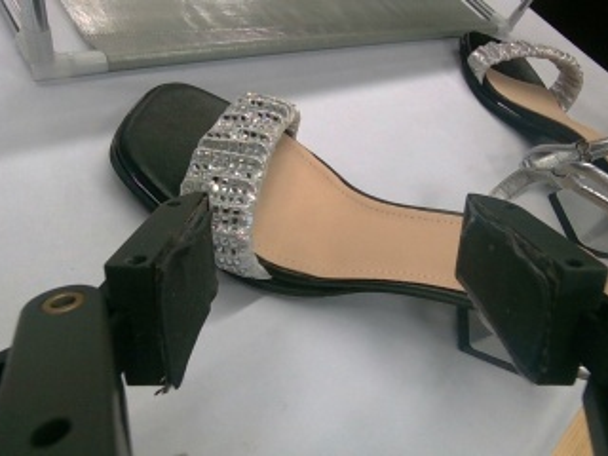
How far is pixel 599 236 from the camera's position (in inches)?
10.96

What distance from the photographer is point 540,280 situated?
7.7cm

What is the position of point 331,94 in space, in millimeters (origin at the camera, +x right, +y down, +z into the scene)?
(19, -94, 288)

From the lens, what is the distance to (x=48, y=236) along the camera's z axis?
16.7 centimetres

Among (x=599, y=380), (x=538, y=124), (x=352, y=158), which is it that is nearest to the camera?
(x=599, y=380)

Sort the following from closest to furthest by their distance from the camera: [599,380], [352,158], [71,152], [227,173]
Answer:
[599,380] → [227,173] → [71,152] → [352,158]

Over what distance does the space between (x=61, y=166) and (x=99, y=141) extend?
0.073ft

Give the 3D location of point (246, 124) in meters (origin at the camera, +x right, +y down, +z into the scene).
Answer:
(-0.025, -0.044, 0.176)

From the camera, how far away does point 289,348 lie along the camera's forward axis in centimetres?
17.5

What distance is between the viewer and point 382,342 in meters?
0.192

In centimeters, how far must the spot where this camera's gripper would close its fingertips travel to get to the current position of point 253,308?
8.7

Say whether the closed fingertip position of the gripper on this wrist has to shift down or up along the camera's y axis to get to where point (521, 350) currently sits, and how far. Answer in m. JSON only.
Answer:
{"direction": "down", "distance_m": 0.030}

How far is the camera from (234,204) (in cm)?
15.6

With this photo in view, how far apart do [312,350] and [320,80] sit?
0.195 m

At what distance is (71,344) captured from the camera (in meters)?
0.061

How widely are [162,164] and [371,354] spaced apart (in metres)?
0.127

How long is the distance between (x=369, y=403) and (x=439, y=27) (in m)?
0.372

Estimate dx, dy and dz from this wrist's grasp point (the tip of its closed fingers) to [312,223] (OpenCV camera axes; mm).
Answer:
(-3, 2, 82)

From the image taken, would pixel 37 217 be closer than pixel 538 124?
Yes

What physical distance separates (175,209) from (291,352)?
0.100m

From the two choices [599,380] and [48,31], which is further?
[48,31]

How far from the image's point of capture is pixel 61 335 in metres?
0.064

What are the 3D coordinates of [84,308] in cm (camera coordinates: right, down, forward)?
(-3.7, 1.4, 7.0)

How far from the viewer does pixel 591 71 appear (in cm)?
50.9

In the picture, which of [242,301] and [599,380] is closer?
[599,380]

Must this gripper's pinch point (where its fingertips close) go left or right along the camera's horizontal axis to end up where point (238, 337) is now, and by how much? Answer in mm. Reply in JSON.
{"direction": "left", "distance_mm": 34}

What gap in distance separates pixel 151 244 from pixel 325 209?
12.4cm
